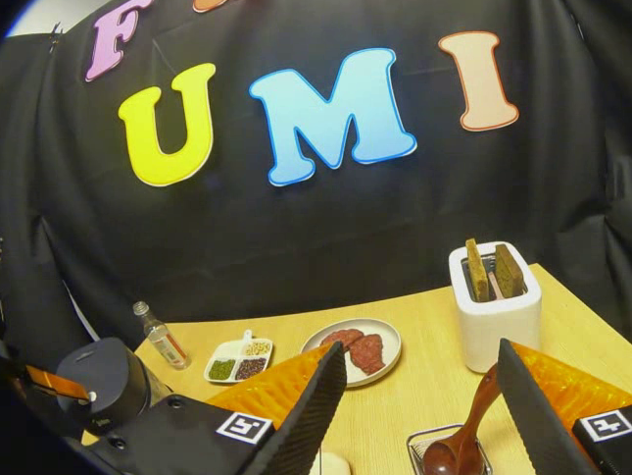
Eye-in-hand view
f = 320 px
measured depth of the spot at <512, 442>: 27.8 cm
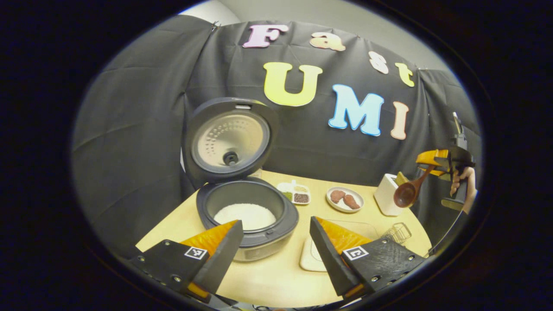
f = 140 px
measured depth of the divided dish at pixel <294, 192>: 64.0 cm
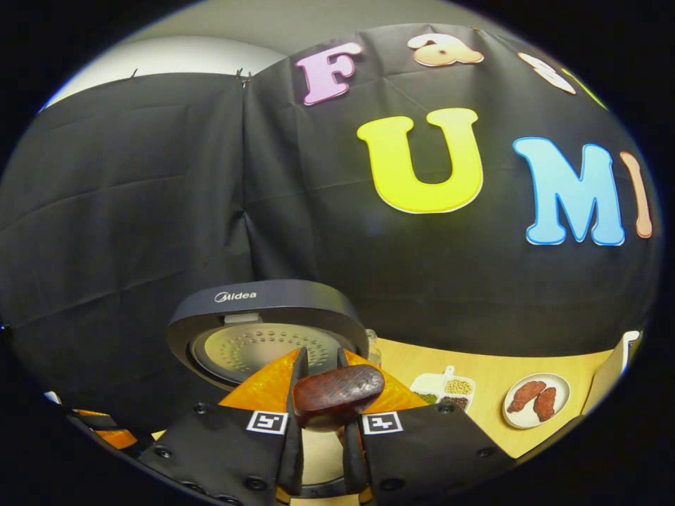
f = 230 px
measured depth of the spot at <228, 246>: 82.3 cm
